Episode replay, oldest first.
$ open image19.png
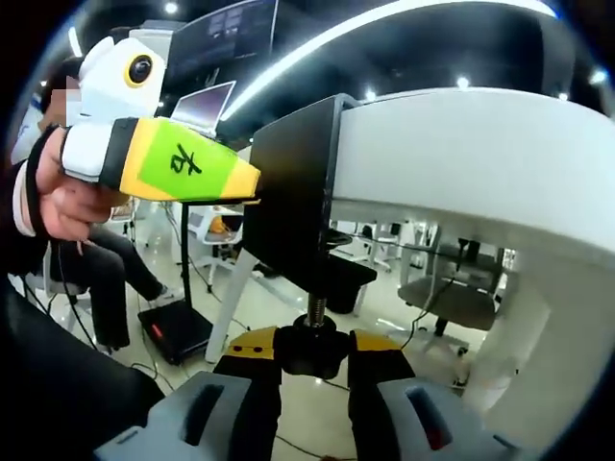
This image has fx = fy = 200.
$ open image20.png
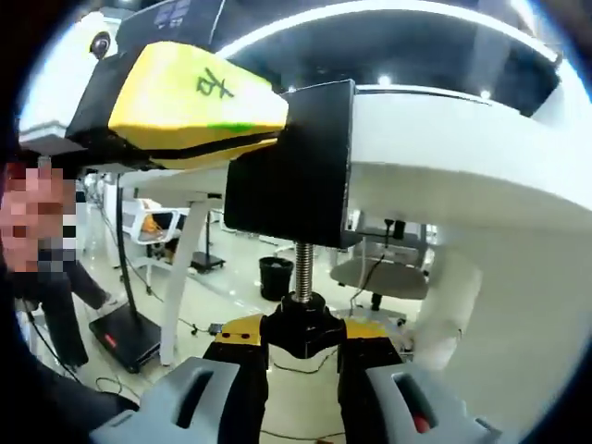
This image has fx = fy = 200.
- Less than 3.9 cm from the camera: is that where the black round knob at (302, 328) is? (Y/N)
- N
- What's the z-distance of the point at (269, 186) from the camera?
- about 6.5 cm
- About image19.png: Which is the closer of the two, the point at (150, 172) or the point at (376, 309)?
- the point at (150, 172)
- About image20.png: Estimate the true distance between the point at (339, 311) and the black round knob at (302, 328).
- about 133.9 cm
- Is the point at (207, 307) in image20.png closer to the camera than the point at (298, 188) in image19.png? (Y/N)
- N
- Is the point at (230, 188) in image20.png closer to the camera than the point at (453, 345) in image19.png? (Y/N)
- Y
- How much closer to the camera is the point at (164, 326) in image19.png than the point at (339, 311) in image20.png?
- 57.7 cm
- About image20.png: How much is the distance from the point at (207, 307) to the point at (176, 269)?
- about 71.0 cm
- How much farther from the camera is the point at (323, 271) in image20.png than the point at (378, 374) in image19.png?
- 210.5 cm
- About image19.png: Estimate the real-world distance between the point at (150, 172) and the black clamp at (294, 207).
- about 4.8 cm
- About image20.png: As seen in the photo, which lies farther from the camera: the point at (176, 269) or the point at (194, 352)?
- the point at (194, 352)
